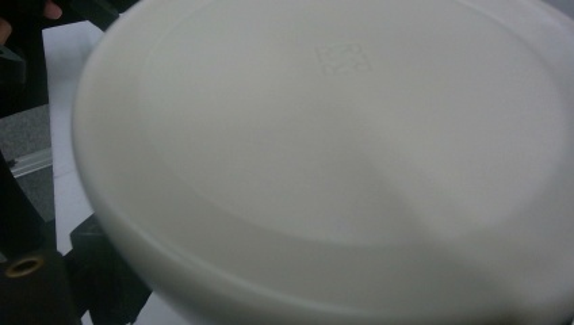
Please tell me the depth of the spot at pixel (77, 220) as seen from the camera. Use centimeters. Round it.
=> Looks like 20 cm.
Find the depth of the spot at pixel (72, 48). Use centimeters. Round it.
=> 33 cm.
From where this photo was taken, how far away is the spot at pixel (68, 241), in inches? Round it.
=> The camera is 7 in from the spot at pixel (68, 241).
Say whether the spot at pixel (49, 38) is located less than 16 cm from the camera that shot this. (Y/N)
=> N
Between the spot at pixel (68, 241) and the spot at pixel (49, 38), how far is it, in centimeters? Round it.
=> Close to 28 cm.
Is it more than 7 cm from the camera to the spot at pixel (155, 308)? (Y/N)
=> Y
